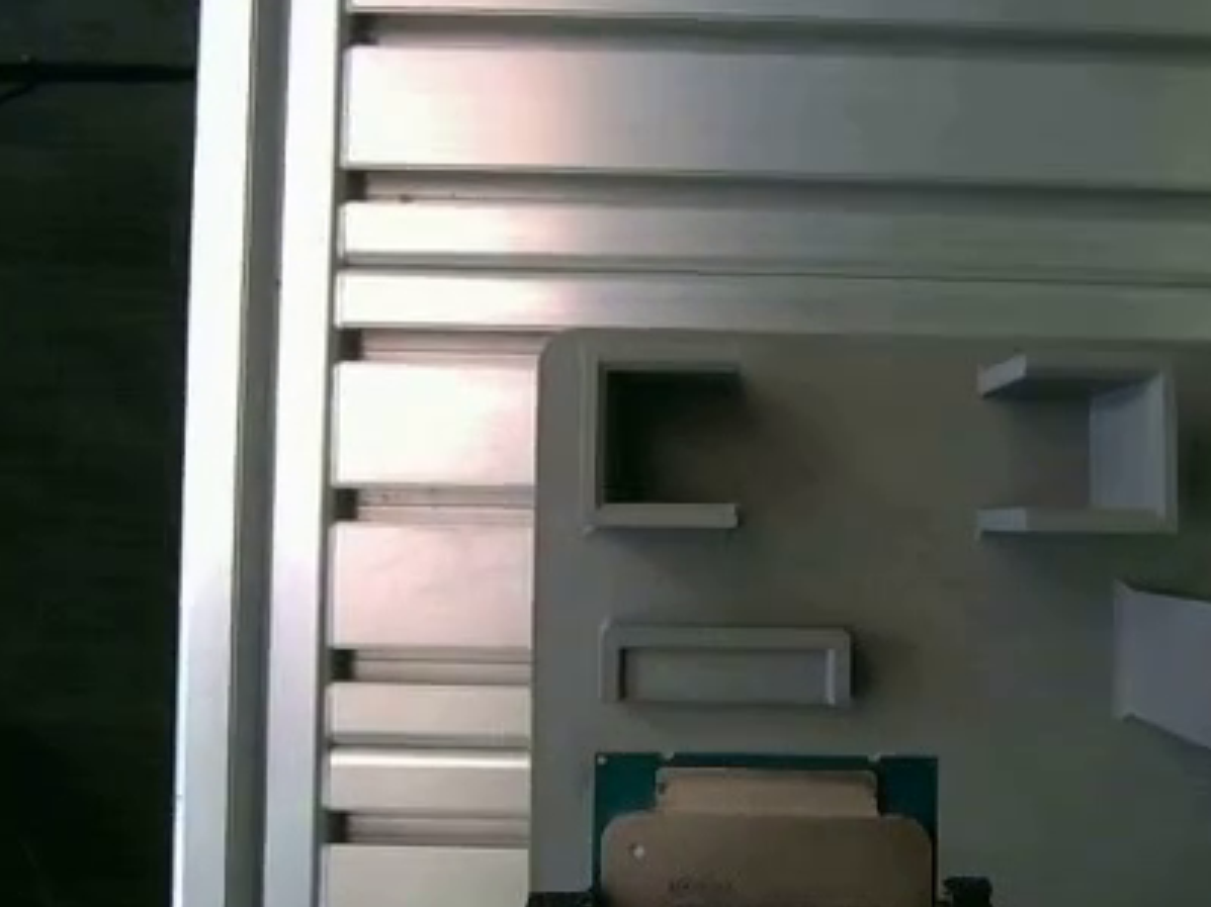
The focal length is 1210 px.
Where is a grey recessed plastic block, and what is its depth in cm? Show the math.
Location: (654, 665)
Opposite edges: (601, 662), (850, 669)
Size in the image = √((850 - 601)² + (669 - 662)²) = 249 px
Actual size ≈ 5.8 cm
Distance from the camera = focal length × actual size / size in the image = 1210 × 5.8 / 249 = 28.2 cm
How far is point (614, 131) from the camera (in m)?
0.30
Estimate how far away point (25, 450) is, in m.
1.15
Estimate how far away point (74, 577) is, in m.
1.15
